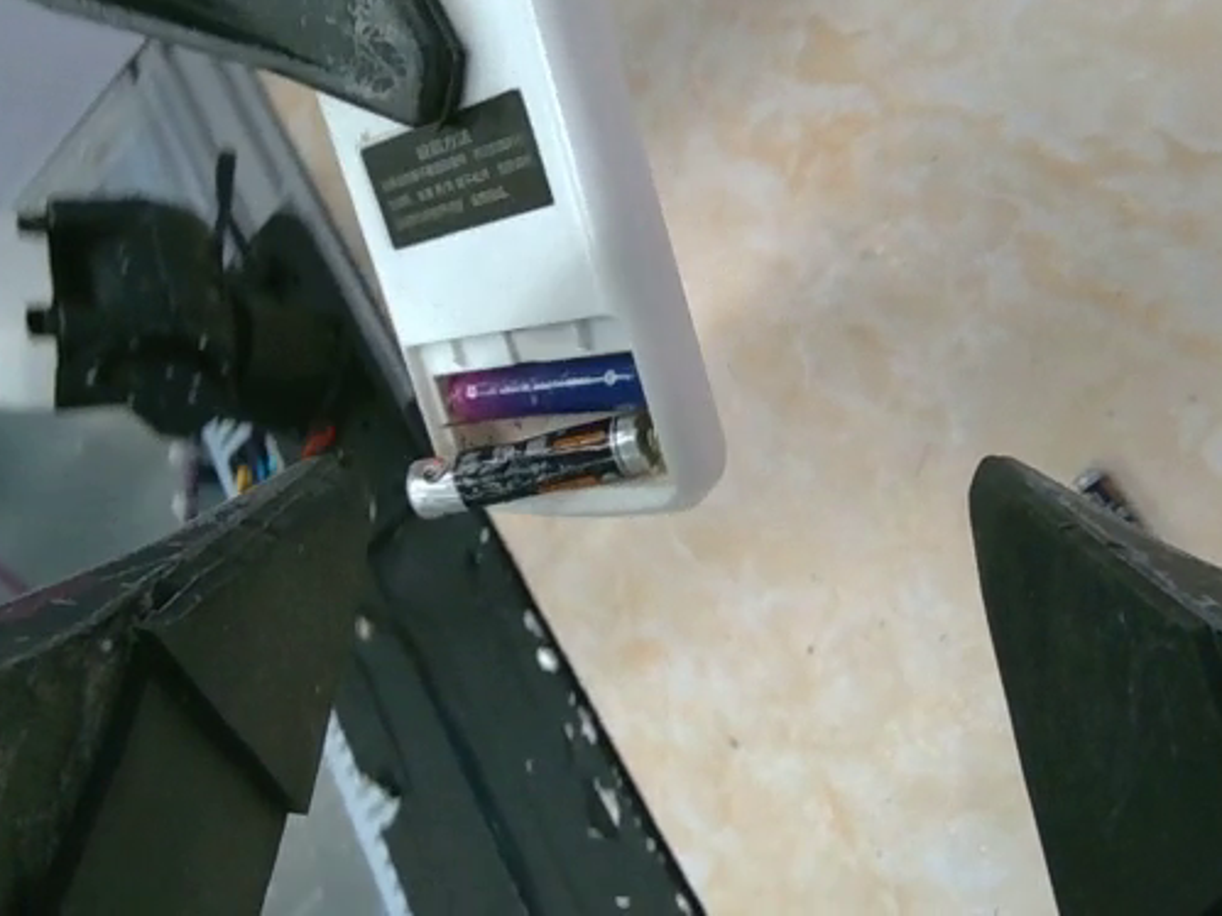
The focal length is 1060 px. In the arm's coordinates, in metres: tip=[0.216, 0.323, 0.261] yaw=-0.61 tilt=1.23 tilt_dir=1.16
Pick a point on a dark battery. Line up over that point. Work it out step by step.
Dark battery: at (598, 451)
Spot straight below the gripper: (706, 496)
Error right in the image ≈ -0.015 m
Error up in the image ≈ 0.007 m
Image right, in the arm's axes = (cos(yaw), sin(yaw)) = (cos(-0.61), sin(-0.61)) = (0.820, -0.573)
Image up, in the arm's axes = (-sin(yaw), cos(yaw)) = (0.573, 0.820)
Move = error right × image right + error up × image up = -0.015 × (0.820, -0.573) + 0.007 × (0.573, 0.820) = (-0.008, 0.014) m
New position = tip + move = (0.216, 0.323) + (-0.008, 0.014) = (0.208, 0.337) m
Distance to move = √((-0.008)² + 0.014²) = 0.016 m
Lined up already (within 0.02 m)? 0.016 < 0.02, so yes
